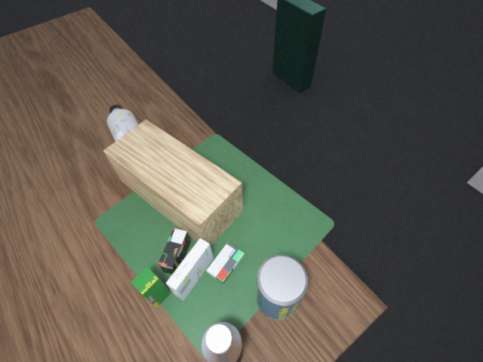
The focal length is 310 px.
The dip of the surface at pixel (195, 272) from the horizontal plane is 90 degrees.
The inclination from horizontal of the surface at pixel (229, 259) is 0 degrees.
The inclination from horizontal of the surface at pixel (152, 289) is 89 degrees.
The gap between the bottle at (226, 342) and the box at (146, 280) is 11.1 centimetres.
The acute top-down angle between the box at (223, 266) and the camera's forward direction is 37 degrees.
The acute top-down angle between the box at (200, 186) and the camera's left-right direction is 39 degrees.
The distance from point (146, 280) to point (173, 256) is 7.3 centimetres.
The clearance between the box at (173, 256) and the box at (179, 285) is 1.7 centimetres.
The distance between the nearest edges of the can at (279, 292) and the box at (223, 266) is 5.4 centimetres.
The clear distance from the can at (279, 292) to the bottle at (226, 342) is 5.7 centimetres.
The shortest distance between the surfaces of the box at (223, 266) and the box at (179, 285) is 0.5 centimetres.
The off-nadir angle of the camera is 35 degrees.
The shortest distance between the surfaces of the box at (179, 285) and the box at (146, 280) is 0.7 centimetres.
